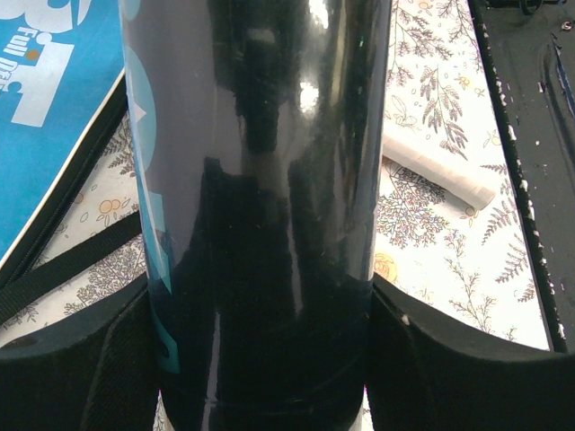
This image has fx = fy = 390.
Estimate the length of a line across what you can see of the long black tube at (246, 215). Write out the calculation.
Real size ≈ 5.5 cm
Endpoints: (142, 215), (374, 215)
Size in pixels = 374 − 142 = 232 px
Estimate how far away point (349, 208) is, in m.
0.086
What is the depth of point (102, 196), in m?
0.304
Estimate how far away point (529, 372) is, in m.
0.045
